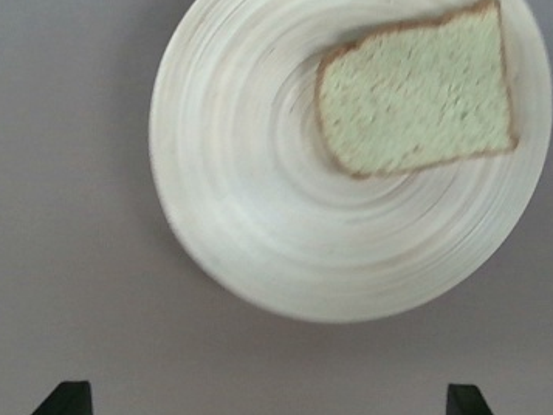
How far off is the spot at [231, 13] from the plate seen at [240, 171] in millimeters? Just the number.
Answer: 117
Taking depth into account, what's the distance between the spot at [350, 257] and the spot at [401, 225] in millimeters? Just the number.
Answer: 50
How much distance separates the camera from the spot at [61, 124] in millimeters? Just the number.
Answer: 442
